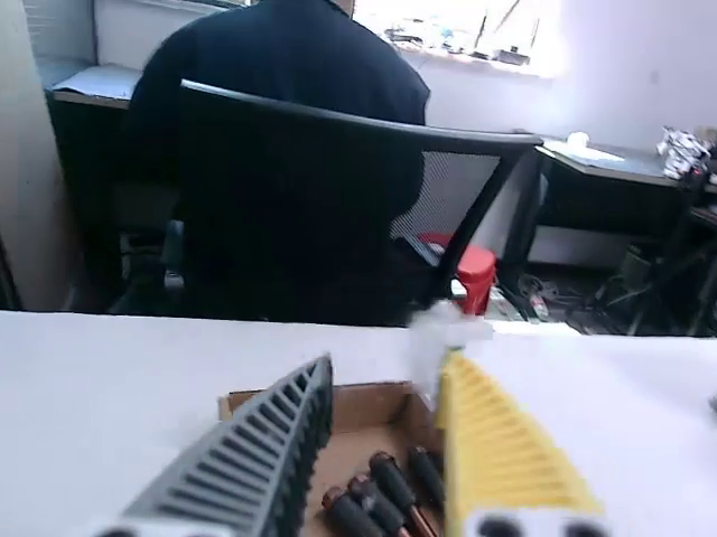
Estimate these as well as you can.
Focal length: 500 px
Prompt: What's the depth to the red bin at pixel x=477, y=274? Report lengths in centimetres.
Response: 148.3 centimetres

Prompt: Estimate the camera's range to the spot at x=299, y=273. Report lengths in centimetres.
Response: 81.2 centimetres

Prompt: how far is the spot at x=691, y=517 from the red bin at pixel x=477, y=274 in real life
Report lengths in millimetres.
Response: 1132 millimetres

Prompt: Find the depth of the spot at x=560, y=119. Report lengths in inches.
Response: 81.3 inches

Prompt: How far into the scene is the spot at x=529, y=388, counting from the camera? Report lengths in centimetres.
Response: 48.5 centimetres

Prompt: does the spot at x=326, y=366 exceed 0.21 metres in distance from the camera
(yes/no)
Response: No

